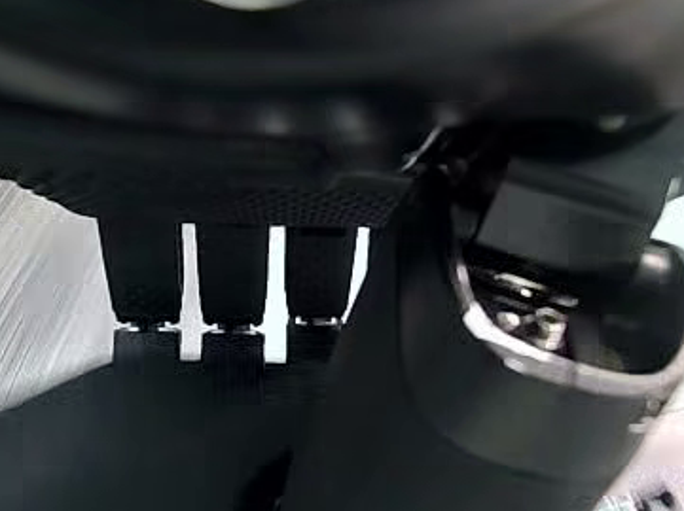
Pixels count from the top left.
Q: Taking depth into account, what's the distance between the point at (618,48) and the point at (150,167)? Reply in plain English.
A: The direct distance between the point at (618,48) and the point at (150,167) works out to 4.8 centimeters.
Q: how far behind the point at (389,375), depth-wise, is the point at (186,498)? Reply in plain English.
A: With the point at (389,375) set to zero depth, the point at (186,498) sits at 4.1 centimeters.
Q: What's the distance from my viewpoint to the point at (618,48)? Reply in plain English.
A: Measured from the camera, the point at (618,48) is 5.5 centimeters away.
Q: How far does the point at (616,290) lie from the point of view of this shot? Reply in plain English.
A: From the lens, the point at (616,290) is about 7.0 centimeters away.
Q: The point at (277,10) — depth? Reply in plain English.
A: The distance between the lens and the point at (277,10) is 5.0 centimeters.
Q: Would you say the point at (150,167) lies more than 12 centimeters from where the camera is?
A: Nope
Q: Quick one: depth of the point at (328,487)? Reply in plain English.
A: Along the camera's viewing axis, the point at (328,487) is 7.2 centimeters out.
